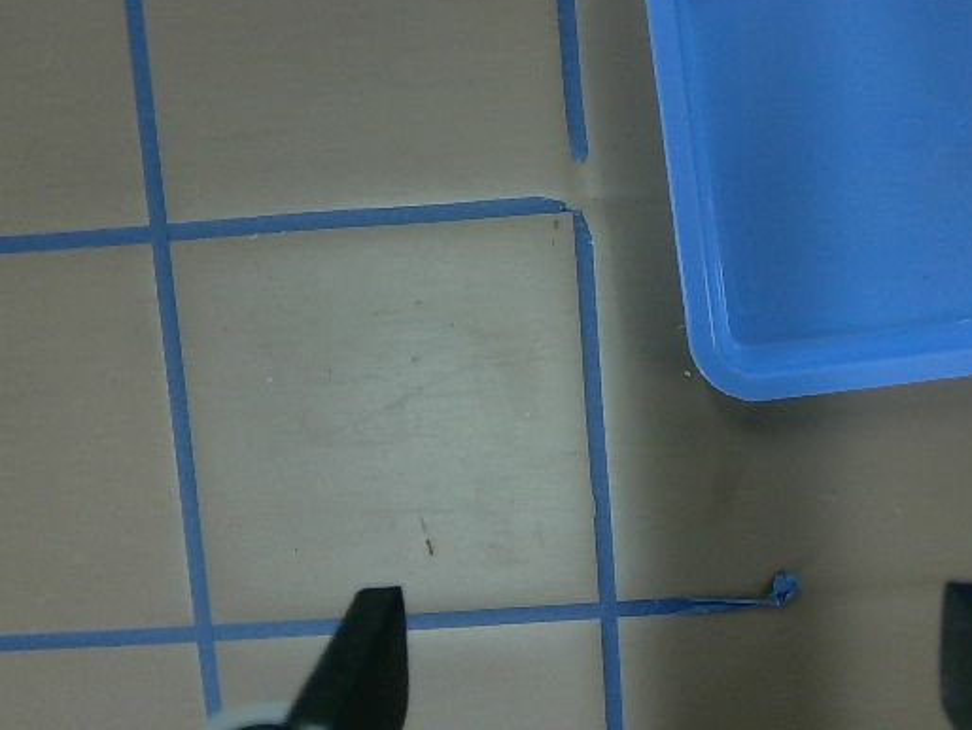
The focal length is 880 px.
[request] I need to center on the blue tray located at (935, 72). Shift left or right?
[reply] right
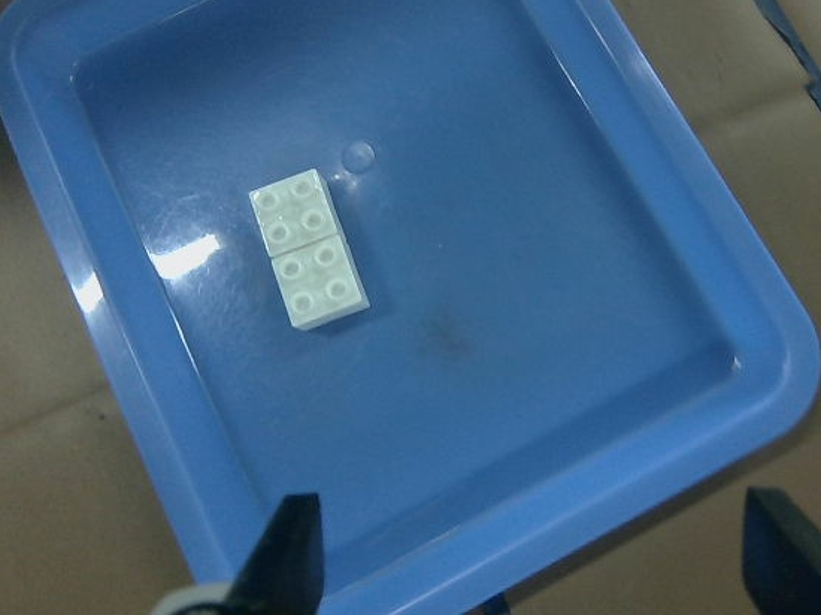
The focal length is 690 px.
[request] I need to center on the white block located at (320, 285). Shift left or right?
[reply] left
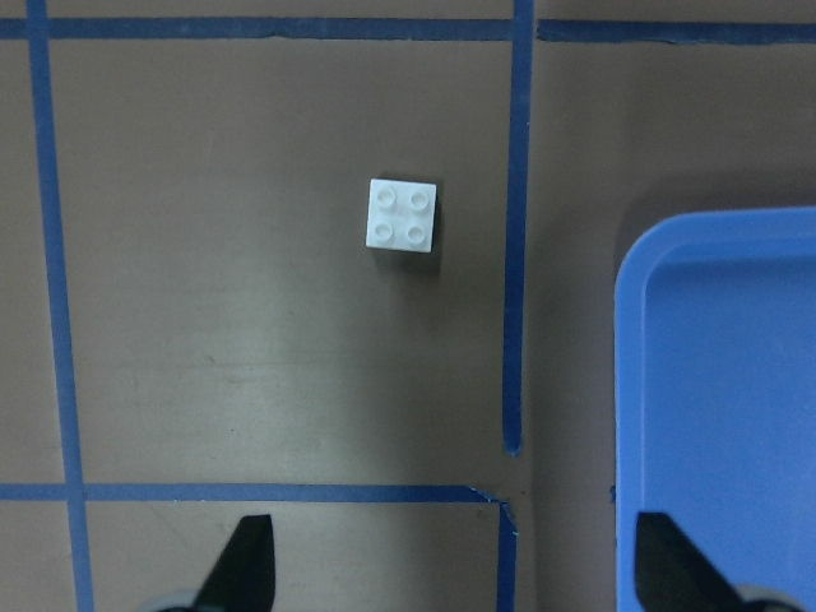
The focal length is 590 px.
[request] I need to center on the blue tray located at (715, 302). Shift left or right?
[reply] right
